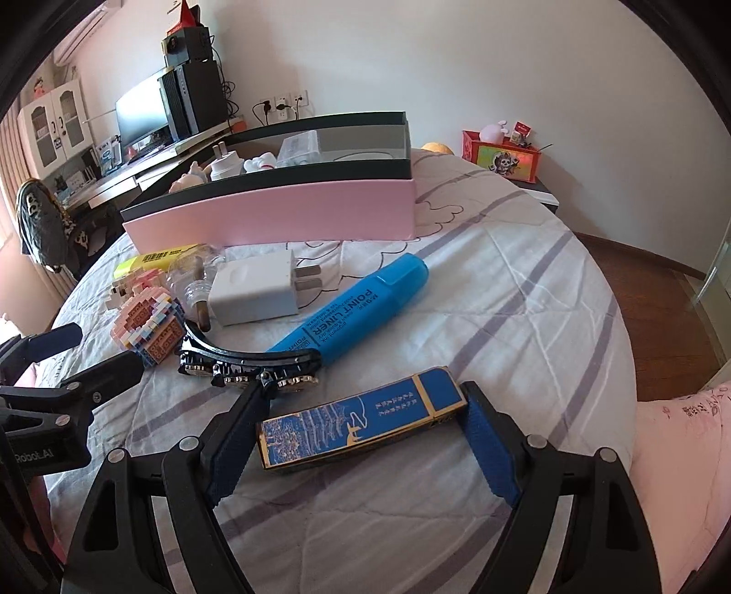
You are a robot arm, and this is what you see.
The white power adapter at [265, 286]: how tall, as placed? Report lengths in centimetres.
1.8 centimetres

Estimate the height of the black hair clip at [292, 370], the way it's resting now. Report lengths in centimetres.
1.6 centimetres

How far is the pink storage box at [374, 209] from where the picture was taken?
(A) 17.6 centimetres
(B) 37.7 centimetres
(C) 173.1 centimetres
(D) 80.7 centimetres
A

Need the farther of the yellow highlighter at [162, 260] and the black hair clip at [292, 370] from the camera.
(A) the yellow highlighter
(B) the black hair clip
A

